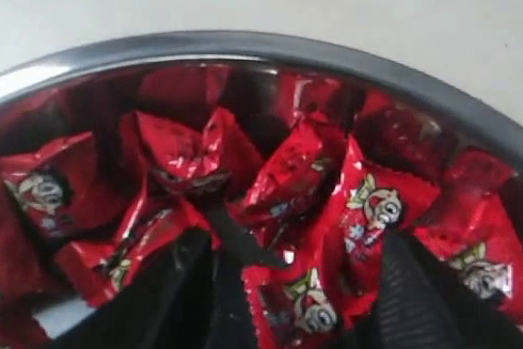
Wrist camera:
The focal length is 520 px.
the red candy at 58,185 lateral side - left
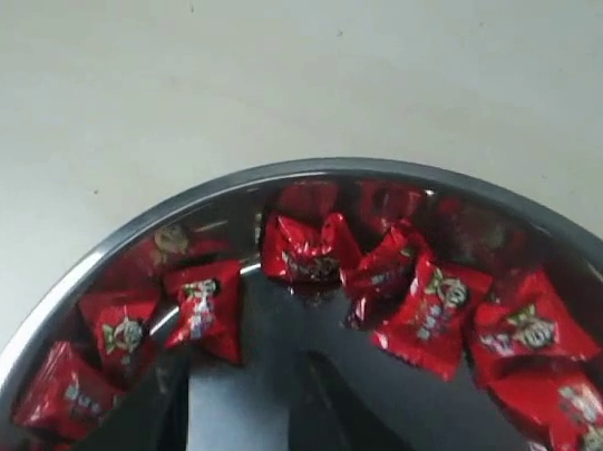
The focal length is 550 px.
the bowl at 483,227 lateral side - right
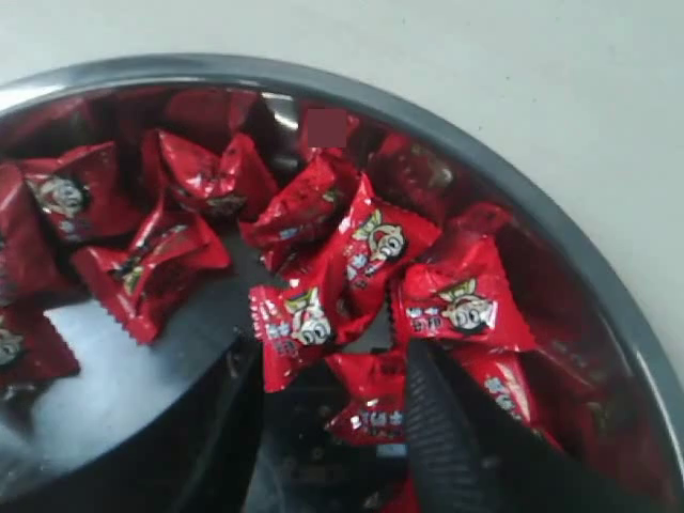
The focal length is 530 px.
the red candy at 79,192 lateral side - left
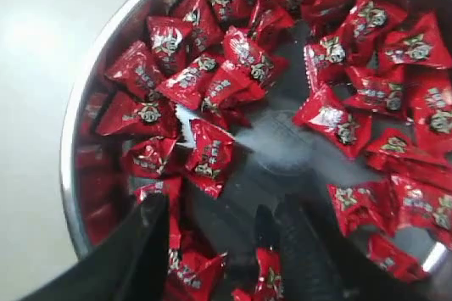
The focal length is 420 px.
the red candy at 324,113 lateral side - right
